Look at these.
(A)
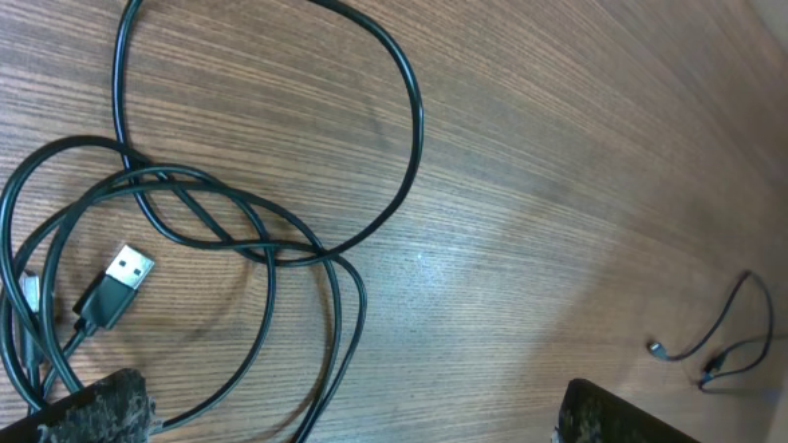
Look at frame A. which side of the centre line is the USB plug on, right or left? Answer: left
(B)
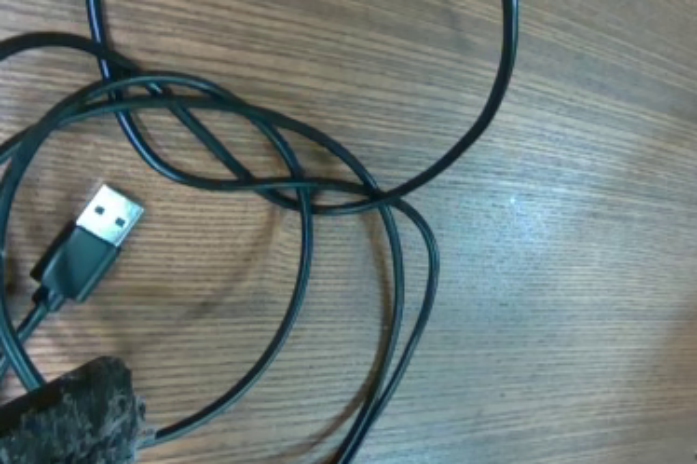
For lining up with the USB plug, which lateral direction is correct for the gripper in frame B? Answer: left
